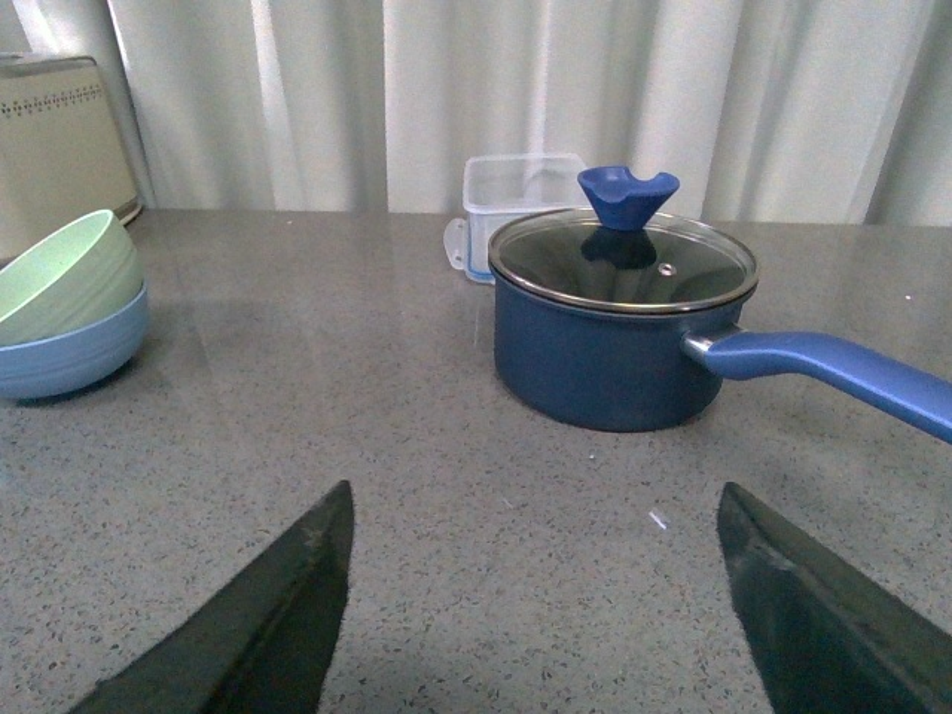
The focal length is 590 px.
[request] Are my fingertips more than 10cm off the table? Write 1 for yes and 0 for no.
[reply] 1
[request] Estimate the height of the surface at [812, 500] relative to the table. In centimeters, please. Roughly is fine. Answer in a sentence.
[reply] Measured up from the table, the surface at [812, 500] is at 0cm.
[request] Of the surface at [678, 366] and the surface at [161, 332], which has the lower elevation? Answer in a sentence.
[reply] Of the surface at [678, 366] and the surface at [161, 332], the surface at [161, 332] is lower.
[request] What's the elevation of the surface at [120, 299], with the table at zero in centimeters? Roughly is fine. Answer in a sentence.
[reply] Measured up from the table, the surface at [120, 299] is at 7cm.
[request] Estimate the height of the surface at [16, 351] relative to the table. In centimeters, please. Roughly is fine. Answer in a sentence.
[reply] Relative to the table, the height of the surface at [16, 351] is 5cm.
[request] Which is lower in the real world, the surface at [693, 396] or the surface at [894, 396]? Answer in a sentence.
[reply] The one that's lower is the surface at [693, 396].
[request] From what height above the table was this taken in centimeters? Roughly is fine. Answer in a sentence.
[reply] The camera is 22cm above the table.
